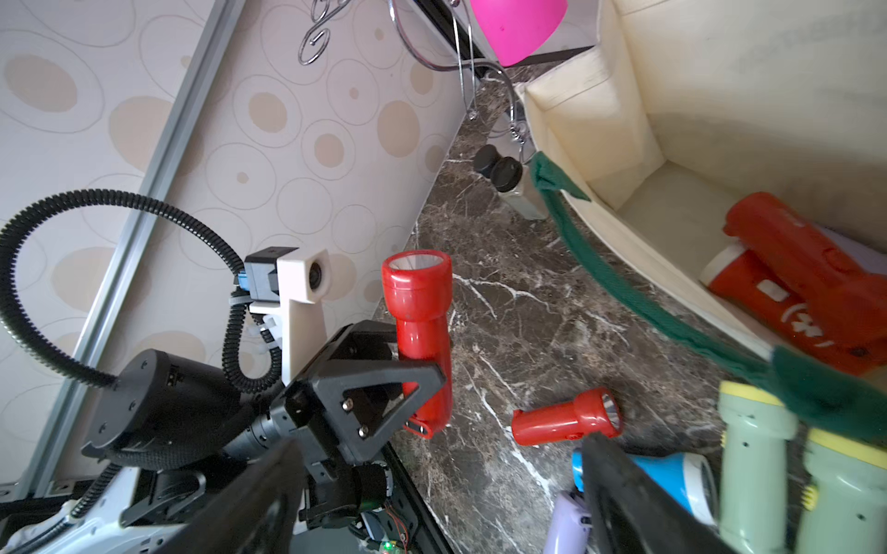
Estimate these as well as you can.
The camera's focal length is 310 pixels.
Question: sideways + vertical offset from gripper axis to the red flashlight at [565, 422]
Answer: right 13.5 cm, down 20.1 cm

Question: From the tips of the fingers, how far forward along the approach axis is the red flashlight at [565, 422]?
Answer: about 17.8 cm

